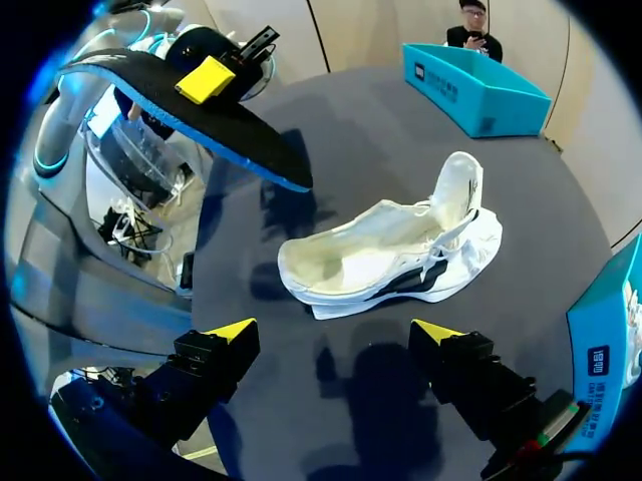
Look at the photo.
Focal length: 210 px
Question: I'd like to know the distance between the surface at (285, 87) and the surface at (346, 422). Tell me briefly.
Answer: roughly 99.0 cm

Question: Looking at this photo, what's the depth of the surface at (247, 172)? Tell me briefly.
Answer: 43.6 cm.

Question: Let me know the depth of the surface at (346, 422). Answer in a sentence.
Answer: It's about 20.5 cm away.

